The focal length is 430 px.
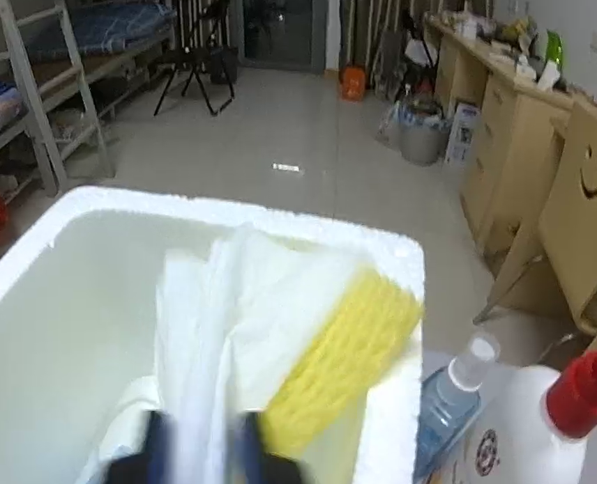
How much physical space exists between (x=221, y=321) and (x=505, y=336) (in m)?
1.512

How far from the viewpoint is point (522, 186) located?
153.5 centimetres

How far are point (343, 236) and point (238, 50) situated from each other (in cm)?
371.9

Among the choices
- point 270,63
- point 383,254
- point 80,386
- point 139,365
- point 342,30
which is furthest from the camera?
point 270,63

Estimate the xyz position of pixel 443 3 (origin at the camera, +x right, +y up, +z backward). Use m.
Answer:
(1.232, 1.895, -2.878)

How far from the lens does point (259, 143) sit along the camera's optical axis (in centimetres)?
234.0

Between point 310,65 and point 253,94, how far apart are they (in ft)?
2.704

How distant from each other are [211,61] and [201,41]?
0.172m

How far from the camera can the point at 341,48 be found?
3287mm

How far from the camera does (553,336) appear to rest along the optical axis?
1.427 metres

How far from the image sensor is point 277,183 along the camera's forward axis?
2.009 meters

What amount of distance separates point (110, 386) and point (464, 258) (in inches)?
67.48

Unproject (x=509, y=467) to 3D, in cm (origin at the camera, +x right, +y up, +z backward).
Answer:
(9.6, -8.8, -14.8)

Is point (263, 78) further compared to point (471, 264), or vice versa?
point (263, 78)

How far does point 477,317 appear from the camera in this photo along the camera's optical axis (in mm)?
1437

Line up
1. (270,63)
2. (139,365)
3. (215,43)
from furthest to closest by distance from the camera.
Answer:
(270,63) → (215,43) → (139,365)

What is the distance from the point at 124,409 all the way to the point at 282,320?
0.546ft

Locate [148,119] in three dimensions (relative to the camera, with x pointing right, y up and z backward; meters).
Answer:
(-0.915, 0.815, -2.557)

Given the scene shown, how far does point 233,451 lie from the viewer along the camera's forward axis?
10.6cm

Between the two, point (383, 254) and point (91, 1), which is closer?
point (383, 254)

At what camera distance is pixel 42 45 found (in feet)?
7.748

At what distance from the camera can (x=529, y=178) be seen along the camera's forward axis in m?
1.507
